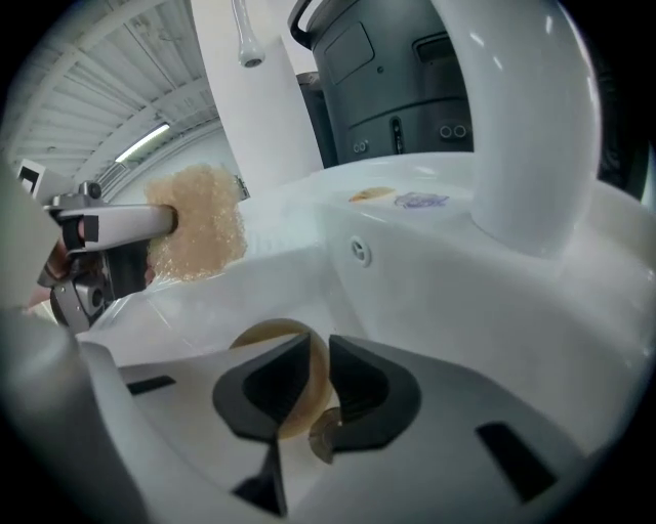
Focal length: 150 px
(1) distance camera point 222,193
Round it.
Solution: Depth: 10 cm.
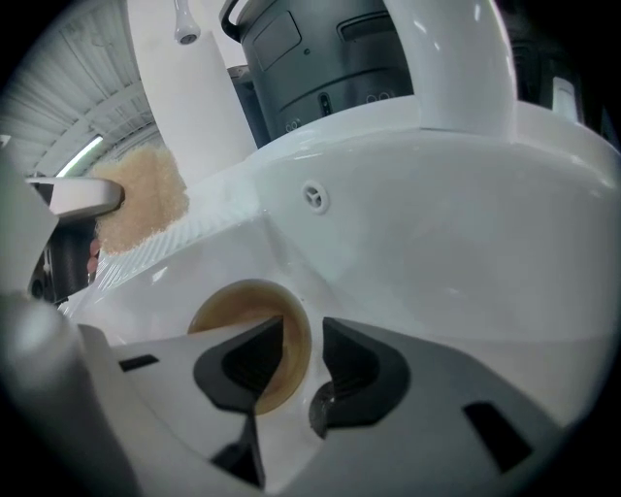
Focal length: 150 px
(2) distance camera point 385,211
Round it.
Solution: Depth: 7 cm.
